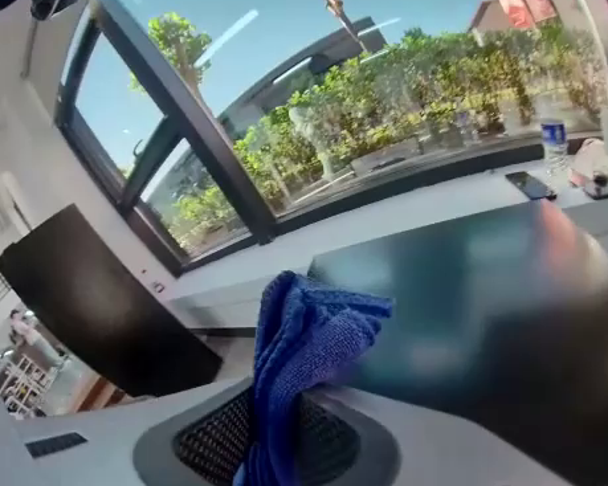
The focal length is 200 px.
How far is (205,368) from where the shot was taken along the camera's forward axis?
82.8 centimetres

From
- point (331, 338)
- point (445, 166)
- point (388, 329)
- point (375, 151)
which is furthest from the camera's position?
point (375, 151)

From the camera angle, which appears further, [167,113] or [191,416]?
[167,113]

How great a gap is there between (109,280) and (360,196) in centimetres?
103.1

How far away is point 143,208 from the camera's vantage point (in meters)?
1.167

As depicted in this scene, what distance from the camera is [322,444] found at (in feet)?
0.192

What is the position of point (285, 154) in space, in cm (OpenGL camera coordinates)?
(-6.7, 35.9, -79.8)

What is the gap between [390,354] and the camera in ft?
0.555

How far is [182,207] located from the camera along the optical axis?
108.0 centimetres

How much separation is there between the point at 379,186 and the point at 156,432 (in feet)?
2.526

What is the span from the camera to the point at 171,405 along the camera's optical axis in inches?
1.96

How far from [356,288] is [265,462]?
0.228m

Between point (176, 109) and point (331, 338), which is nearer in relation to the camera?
point (331, 338)

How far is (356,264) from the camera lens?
12.32 inches

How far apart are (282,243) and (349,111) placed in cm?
54.0

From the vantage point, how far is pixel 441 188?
0.590 m

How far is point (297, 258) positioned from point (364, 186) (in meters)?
0.369

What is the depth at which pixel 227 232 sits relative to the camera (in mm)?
1111

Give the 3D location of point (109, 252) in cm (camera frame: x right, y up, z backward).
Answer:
(-78.7, -0.3, -60.0)

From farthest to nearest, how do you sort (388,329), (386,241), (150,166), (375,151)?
(150,166) > (375,151) > (386,241) > (388,329)

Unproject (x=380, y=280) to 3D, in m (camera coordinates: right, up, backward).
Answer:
(0.103, -0.047, -0.261)

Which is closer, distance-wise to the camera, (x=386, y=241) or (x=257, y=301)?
(x=386, y=241)

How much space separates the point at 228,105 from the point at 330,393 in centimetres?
95.6
